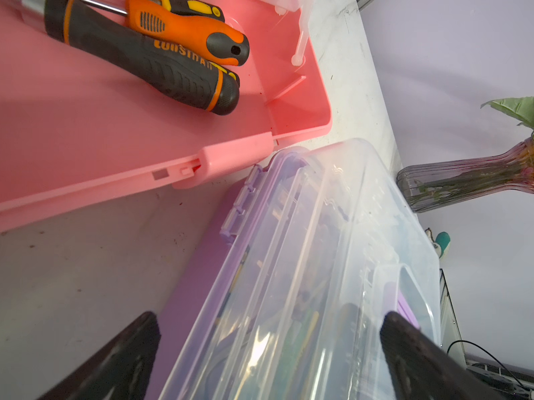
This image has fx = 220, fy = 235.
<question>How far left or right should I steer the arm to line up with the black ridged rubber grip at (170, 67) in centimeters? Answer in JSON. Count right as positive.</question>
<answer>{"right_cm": -7.1}</answer>
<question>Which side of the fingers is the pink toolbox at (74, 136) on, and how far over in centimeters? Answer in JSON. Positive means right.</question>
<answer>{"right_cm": -12.0}</answer>
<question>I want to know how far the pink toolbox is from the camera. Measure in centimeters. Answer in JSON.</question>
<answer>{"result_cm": 13.5}</answer>
